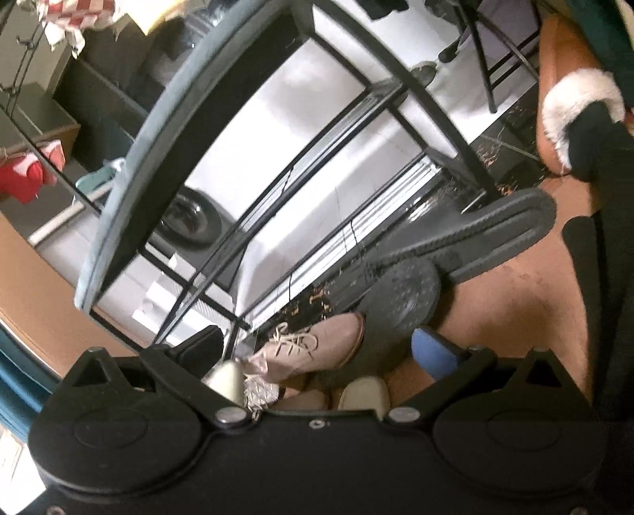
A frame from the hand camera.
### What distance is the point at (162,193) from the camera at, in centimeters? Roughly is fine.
54

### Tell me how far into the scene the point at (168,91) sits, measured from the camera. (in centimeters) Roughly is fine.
31

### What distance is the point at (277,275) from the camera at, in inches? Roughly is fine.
43

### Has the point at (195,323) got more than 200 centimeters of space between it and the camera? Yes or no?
No

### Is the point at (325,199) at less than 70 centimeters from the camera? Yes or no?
No

